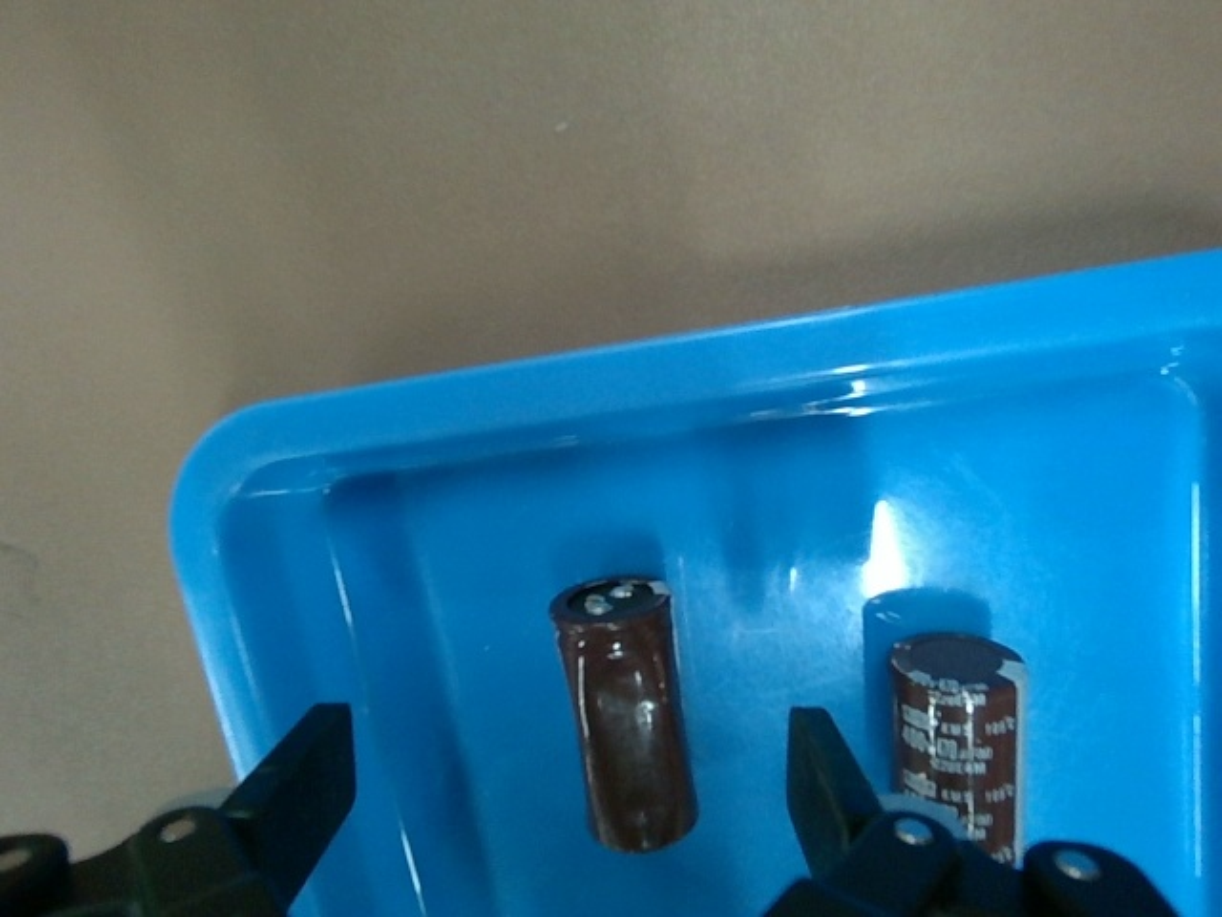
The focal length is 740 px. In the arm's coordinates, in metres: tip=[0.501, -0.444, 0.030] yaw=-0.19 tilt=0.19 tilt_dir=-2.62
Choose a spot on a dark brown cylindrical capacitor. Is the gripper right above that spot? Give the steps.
Dark brown cylindrical capacitor: pixel (613, 621)
Spot straight below the gripper: (576, 730)
Offset right in the image ≈ 0.009 m
Offset up in the image ≈ 0.027 m
Image right, in the arm's axes = (cos(yaw), sin(yaw)) = (cos(-0.19), sin(-0.19)) = (0.982, -0.189)
Image up, in the arm's axes = (-sin(yaw), cos(yaw)) = (0.189, 0.982)
Move = offset right · image right + offset up · image up = 0.009 · (0.982, -0.189) + 0.027 · (0.189, 0.982) = (0.014, 0.025) m
Goal = tip + move = (0.501, -0.444) + (0.014, 0.025) = (0.515, -0.419) m
Distance to move = √(0.014² + 0.025²) = 0.029 m
Lined up (within 0.02 m)? 0.029 ≥ 0.02, so no
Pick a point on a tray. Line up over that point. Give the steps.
Tray: pixel (999, 444)
Spot straight below the gripper: (576, 730)
Offset right in the image ≈ 0.096 m
Offset up in the image ≈ 0.063 m
Image right, in the arm's axes = (cos(yaw), sin(yaw)) = (cos(-0.19), sin(-0.19)) = (0.982, -0.189)
Image up, in the arm's axes = (-sin(yaw), cos(yaw)) = (0.189, 0.982)
Move = offset right · image right + offset up · image up = 0.096 · (0.982, -0.189) + 0.063 · (0.189, 0.982) = (0.106, 0.044) m
Goal = tip + move = (0.501, -0.444) + (0.106, 0.044) = (0.607, -0.400) m
Distance to move = √(0.106² + 0.044²) = 0.115 m
Lined up before the move (within 0.02 m)? 0.115 ≥ 0.02, so no
